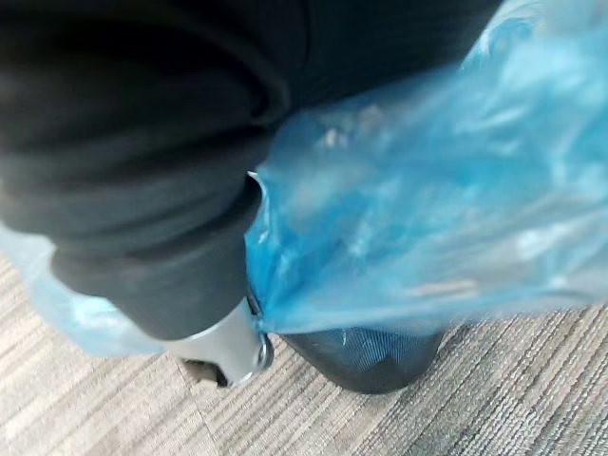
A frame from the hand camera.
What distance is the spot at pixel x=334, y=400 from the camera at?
31.5cm
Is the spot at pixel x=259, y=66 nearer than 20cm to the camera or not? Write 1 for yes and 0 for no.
1
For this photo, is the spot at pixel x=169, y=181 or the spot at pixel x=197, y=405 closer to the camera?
the spot at pixel x=169, y=181
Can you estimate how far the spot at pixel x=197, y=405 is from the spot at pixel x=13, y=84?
37.5cm
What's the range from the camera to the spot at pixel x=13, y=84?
7.9cm
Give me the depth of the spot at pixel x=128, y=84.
8.5cm
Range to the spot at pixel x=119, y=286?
7.1cm
